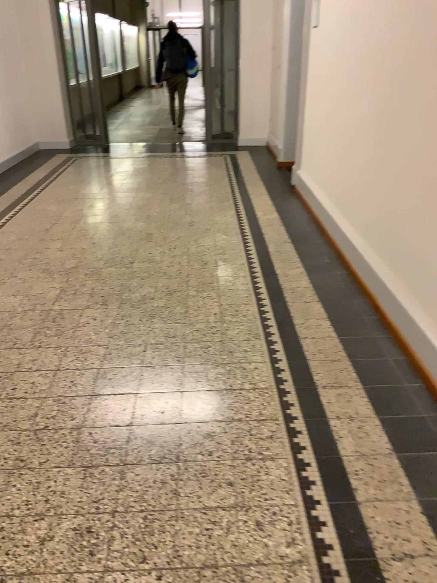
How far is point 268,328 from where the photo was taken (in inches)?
104

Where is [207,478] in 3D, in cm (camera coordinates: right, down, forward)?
(-4, 68, 171)

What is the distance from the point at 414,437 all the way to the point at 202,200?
344 centimetres

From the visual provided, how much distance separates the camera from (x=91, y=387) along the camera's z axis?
7.15 feet

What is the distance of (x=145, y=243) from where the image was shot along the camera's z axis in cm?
383

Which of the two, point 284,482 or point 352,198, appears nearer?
point 284,482

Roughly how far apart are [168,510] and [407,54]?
2.26 meters

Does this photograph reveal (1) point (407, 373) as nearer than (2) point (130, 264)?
Yes

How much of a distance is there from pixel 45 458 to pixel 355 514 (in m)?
1.12

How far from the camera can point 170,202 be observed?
4.79 meters

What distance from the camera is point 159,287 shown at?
312 cm

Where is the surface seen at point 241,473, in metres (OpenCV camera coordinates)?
(0.08, 0.67, 1.73)

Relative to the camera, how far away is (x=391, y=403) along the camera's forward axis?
2047 mm

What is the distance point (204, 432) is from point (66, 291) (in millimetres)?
1570

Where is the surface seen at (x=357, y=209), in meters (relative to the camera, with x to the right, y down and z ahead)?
(0.90, -0.49, 3.12)

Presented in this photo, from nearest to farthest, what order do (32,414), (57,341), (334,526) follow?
(334,526) < (32,414) < (57,341)

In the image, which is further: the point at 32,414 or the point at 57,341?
the point at 57,341

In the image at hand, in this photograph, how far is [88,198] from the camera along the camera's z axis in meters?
4.96

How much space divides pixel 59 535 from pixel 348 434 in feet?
3.59

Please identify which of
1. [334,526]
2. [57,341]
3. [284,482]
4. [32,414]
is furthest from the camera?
[57,341]

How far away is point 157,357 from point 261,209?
2522 millimetres

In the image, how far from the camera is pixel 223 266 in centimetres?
341

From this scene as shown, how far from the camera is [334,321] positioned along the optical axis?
2.69 meters
